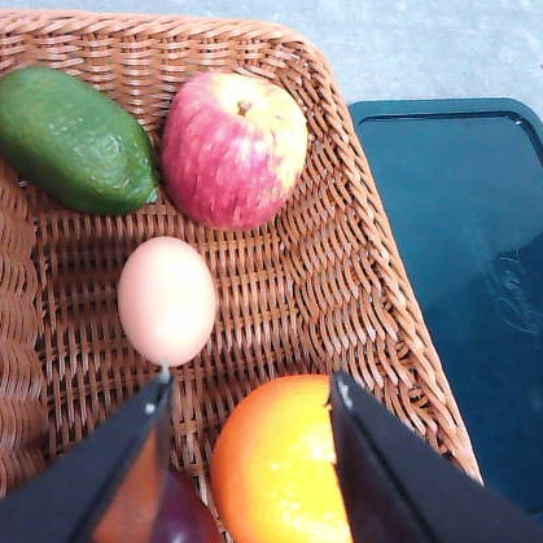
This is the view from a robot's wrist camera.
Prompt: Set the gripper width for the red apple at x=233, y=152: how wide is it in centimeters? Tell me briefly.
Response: Around 6.7 centimetres across.

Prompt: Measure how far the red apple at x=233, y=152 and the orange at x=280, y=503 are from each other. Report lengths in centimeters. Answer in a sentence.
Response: That's roughly 14.4 centimetres.

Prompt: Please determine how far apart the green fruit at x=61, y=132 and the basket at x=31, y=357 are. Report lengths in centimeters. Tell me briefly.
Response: About 9.9 centimetres, straight-line.

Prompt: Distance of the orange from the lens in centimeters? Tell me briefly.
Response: Depth: 21.3 centimetres.

